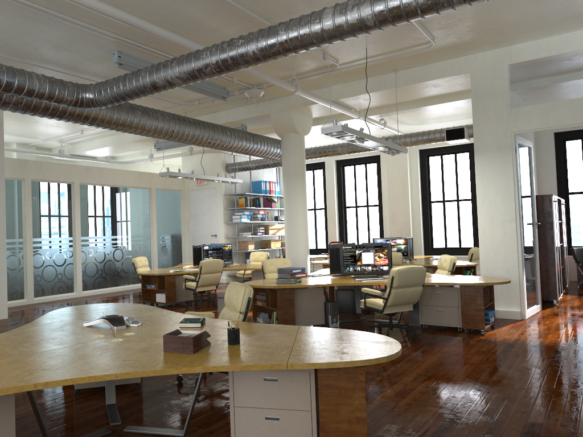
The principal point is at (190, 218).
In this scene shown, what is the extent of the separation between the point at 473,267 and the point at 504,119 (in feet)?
12.3

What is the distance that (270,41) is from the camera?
5.20 meters

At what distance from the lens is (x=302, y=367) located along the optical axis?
3054 mm

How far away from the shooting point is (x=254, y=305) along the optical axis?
8.30m

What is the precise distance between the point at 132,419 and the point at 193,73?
382 centimetres

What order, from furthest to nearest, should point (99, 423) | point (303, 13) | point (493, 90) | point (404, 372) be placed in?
point (493, 90), point (303, 13), point (404, 372), point (99, 423)

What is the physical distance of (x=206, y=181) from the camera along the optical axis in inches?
636

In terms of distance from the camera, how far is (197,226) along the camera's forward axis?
1654cm

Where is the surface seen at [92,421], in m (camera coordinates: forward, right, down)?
(4.23, -0.82, 1.70)

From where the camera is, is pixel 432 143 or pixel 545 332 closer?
pixel 545 332

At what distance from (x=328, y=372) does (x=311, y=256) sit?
12467mm

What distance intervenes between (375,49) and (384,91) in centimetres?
164

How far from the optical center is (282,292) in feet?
24.8

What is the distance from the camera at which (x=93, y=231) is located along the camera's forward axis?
13.9 meters

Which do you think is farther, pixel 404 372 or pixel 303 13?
pixel 303 13

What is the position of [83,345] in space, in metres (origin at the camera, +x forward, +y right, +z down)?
(3.78, -0.80, 0.95)

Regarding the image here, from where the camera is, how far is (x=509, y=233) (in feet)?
26.9

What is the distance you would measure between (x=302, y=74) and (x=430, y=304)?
460 cm

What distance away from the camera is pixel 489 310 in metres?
7.57

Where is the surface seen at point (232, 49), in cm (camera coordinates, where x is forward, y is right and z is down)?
(550, 46, -184)

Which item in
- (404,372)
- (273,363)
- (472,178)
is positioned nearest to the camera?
(273,363)

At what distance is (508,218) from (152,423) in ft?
23.1

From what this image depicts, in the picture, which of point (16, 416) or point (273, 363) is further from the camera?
point (16, 416)
